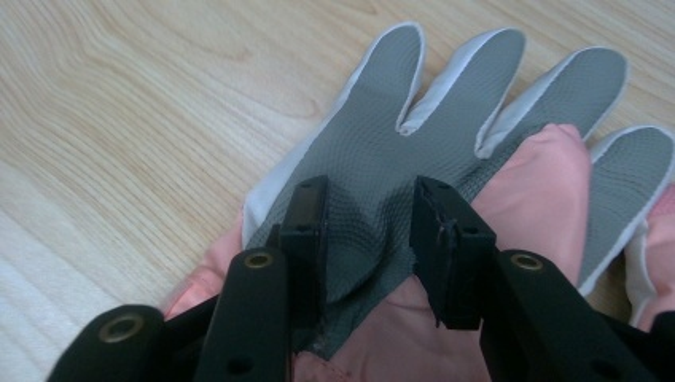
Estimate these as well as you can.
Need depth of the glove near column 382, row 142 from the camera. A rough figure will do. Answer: 5 inches.
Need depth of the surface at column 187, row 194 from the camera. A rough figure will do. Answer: 5 inches.
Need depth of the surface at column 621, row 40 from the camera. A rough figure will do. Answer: 7 inches.
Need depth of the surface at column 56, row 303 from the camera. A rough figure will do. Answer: 4 inches.
